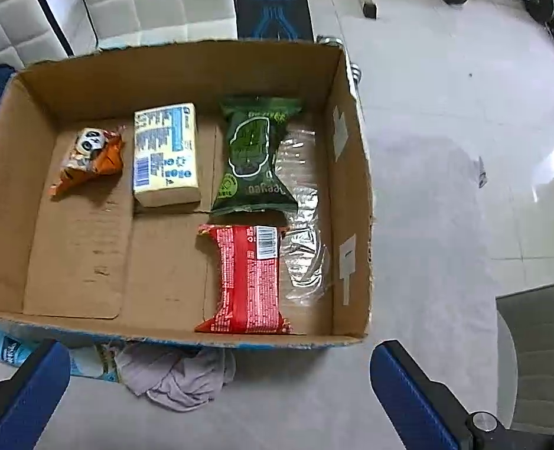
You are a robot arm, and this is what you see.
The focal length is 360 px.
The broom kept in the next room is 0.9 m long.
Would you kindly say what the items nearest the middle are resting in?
An open cardboard box
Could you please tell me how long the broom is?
0.9 m
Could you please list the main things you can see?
There is an open cardboard box holding a red packet, a green packet, an orange packet, a pale yellow pack and some clear plastic, with a grey cloth beside it.
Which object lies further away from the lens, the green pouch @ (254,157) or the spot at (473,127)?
the spot at (473,127)
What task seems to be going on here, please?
Picking or packing items
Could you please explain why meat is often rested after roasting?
Resting lets the juices settle back through the meat, so it stays moist when it is cut.
